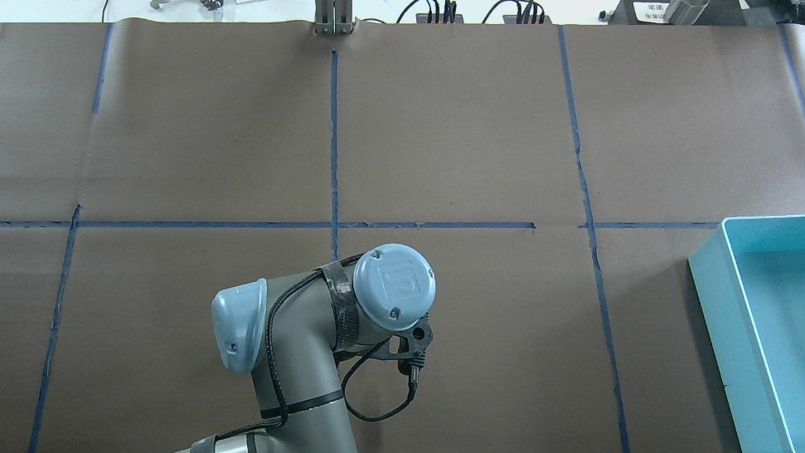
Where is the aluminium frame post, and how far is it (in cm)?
(332, 14), 99.1 cm
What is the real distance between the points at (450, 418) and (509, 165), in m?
0.42
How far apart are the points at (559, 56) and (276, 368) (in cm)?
84.0
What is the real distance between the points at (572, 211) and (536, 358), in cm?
25.0
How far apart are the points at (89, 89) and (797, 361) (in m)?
1.17
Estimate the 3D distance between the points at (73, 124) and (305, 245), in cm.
44.8
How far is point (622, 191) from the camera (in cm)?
92.8
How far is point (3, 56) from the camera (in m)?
1.01
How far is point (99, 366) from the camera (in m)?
0.82
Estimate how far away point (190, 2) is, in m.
1.20
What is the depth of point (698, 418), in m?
0.79
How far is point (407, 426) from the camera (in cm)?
79.2
